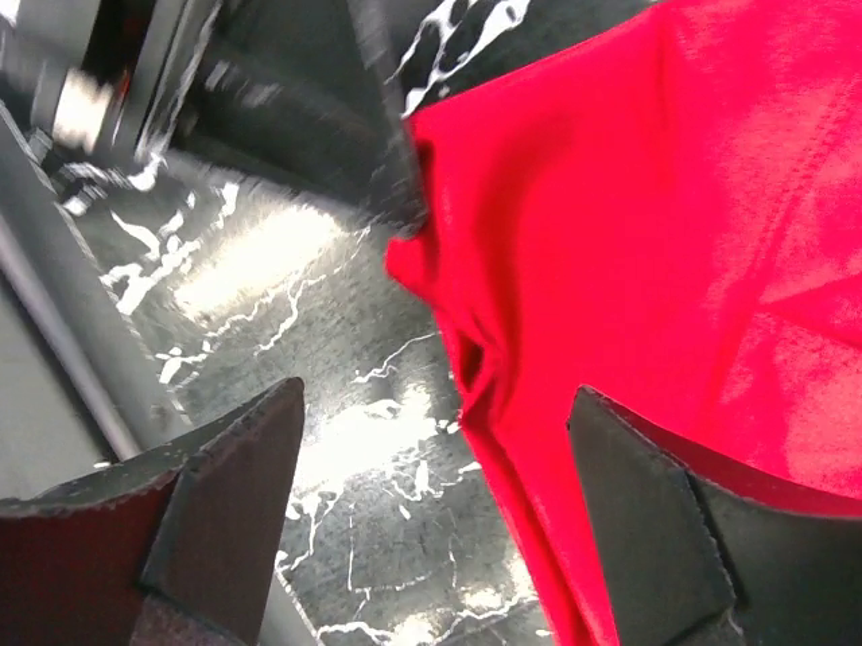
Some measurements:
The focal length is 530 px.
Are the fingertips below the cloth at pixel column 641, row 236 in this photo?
yes
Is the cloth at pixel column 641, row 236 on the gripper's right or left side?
right
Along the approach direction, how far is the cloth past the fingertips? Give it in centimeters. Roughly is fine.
about 7 cm
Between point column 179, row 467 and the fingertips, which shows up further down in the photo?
point column 179, row 467
